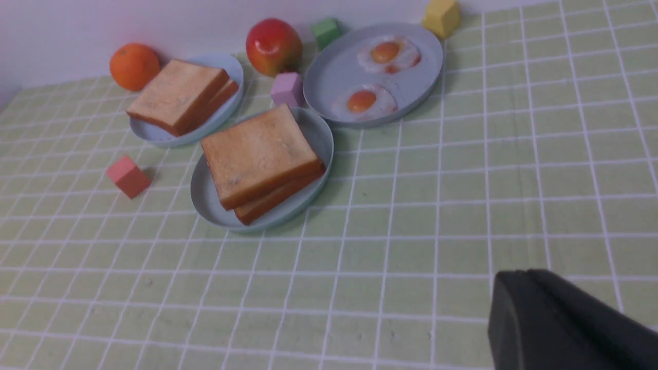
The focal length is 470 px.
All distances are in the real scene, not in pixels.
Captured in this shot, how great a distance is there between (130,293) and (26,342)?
0.137m

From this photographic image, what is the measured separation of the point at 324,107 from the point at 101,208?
33.8 cm

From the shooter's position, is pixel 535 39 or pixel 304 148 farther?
pixel 535 39

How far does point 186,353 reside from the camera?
1.519 ft

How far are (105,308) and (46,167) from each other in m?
0.352

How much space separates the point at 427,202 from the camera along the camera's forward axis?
48.0cm

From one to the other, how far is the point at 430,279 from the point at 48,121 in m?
0.772

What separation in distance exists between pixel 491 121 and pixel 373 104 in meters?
0.145

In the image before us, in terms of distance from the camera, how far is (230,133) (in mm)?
574

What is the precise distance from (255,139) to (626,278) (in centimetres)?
39.9

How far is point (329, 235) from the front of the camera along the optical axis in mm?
496

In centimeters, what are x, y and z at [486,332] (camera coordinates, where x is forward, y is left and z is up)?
(38.4, -12.1, -11.4)

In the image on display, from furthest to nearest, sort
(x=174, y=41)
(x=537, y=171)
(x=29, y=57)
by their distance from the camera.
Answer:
(x=29, y=57) > (x=174, y=41) > (x=537, y=171)

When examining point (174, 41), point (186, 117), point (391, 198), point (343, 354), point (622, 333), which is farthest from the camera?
point (174, 41)

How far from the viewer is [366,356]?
404 millimetres

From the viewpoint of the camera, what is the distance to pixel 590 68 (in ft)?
1.696

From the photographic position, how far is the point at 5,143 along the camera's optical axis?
85.3 cm

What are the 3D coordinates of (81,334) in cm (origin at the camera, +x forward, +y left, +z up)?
(52.0, 28.5, -15.7)

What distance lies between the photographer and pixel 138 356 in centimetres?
47.9

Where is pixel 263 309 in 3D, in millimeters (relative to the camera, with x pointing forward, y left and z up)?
(467, 75, -116)

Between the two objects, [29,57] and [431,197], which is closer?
[431,197]

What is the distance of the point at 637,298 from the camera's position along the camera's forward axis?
36.1 centimetres

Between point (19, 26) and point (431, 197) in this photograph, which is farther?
point (19, 26)
